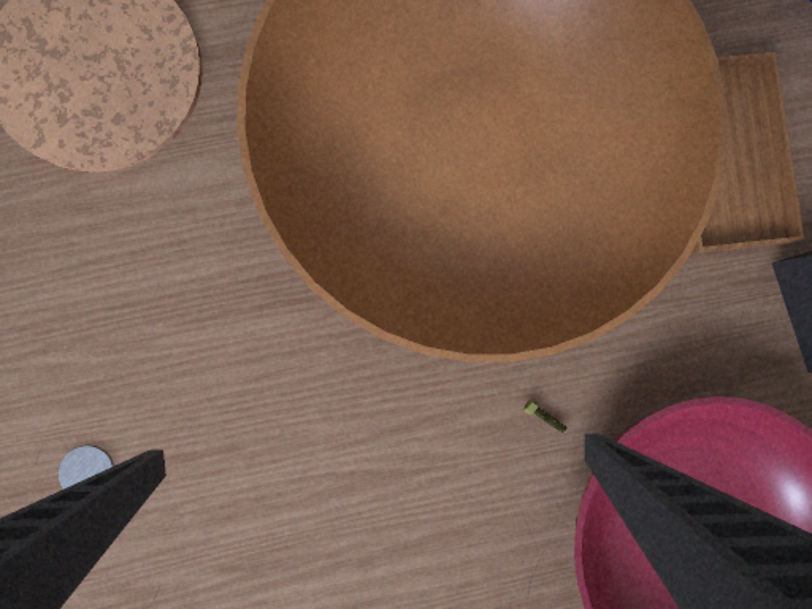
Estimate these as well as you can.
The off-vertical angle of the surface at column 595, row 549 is 51°.
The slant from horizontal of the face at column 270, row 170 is 59°.
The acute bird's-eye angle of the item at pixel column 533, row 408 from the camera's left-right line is 35°.
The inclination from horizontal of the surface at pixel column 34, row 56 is 0°.
